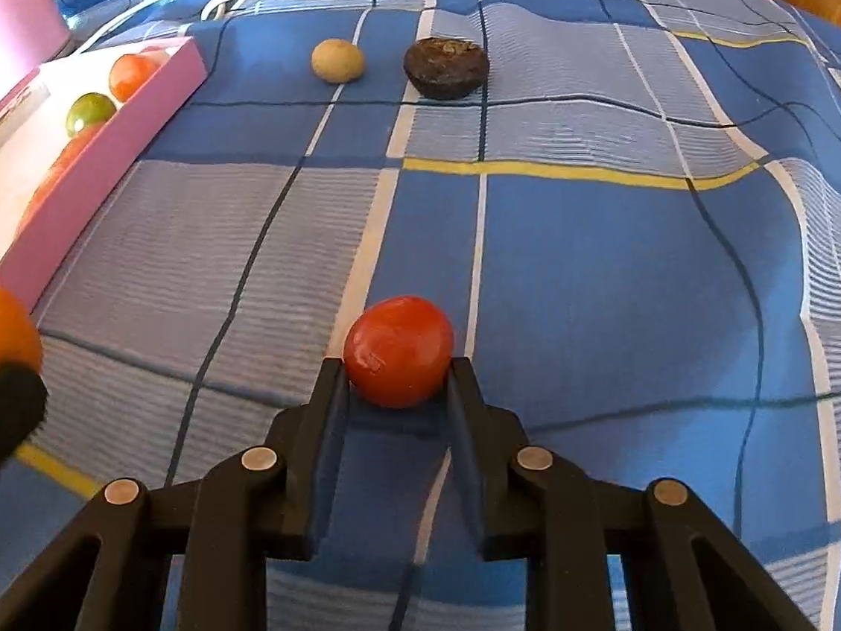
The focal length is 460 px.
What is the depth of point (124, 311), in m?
0.154
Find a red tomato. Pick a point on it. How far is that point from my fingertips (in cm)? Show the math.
Where the fingertips would meet: pixel (398, 375), depth ≈ 12.9 cm
Red tomato: pixel (398, 346), depth ≈ 11.1 cm
Ahead = object depth - fingertip depth = 11.1 - 12.9 = -1.8 cm
Right of the fingertips ≈ 0.0 cm
Down from the fingertips ≈ -1.3 cm
Straight-line distance = sqrt(ahead^2 + right^2 + down^2) = sqrt((-1.8)^2 + 0.0^2 + (-1.3)^2) = 2.2 cm
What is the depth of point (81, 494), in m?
0.107
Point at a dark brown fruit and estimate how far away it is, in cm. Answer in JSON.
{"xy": [443, 66], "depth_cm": 20.8}
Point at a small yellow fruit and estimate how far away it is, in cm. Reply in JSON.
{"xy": [336, 59], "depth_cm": 22.7}
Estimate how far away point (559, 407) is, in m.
0.117
